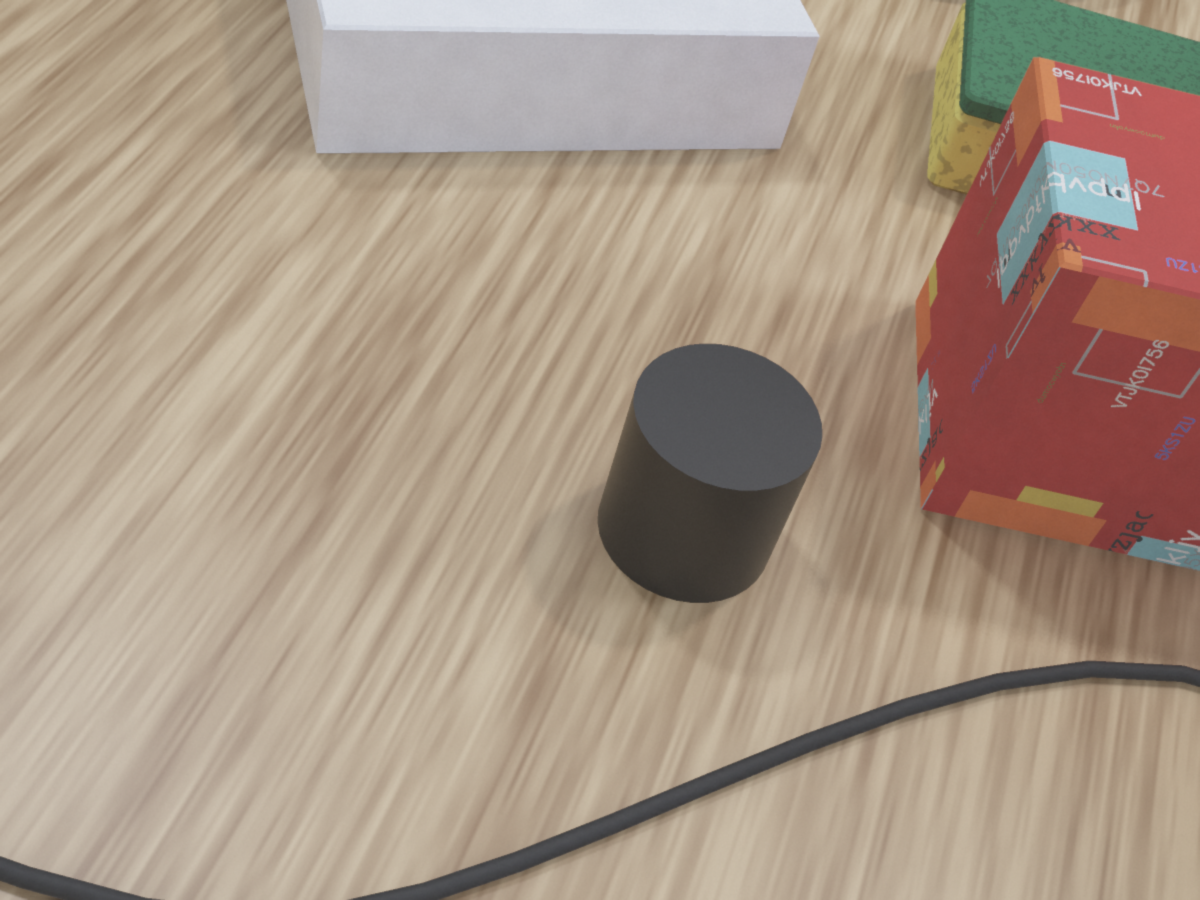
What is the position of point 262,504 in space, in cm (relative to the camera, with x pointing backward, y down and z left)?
(-29.4, 1.1, 6.6)

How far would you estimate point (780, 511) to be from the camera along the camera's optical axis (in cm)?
28.2

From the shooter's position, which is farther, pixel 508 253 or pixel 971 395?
pixel 508 253

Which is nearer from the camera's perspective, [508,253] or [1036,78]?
[1036,78]

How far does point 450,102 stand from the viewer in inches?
14.20

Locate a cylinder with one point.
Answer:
(707, 471)

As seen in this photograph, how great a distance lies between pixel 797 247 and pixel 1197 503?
11.6cm

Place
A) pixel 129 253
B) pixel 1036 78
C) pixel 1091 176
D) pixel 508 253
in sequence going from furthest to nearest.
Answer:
1. pixel 508 253
2. pixel 129 253
3. pixel 1036 78
4. pixel 1091 176

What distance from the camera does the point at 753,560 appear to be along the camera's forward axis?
29.3cm

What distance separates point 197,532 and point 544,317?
0.318 feet

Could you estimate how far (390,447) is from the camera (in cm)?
30.9

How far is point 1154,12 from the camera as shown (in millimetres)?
486

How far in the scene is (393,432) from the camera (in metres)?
0.312

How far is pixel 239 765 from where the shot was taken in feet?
0.845

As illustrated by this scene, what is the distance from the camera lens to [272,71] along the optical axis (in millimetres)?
381

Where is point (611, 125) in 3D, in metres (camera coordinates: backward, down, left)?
(-0.379, -0.082, -0.003)

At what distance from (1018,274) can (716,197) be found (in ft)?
0.353

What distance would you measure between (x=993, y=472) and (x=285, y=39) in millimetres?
214
